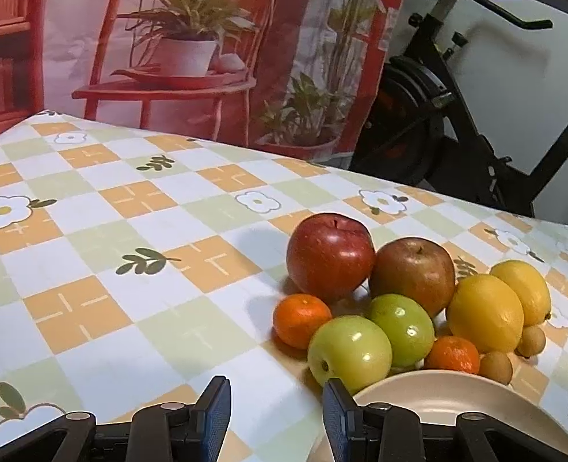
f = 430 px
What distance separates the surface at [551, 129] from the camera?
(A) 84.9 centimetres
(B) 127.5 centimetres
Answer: B
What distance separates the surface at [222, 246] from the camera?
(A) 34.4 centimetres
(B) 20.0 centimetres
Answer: A
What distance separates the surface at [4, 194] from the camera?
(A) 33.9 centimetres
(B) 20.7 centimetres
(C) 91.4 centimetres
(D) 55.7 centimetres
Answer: A
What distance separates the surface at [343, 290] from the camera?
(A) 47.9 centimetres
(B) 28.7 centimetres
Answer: B
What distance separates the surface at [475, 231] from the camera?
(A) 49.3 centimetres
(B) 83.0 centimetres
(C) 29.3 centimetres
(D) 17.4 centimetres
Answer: A
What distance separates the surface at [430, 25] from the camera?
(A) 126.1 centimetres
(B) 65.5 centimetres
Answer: A
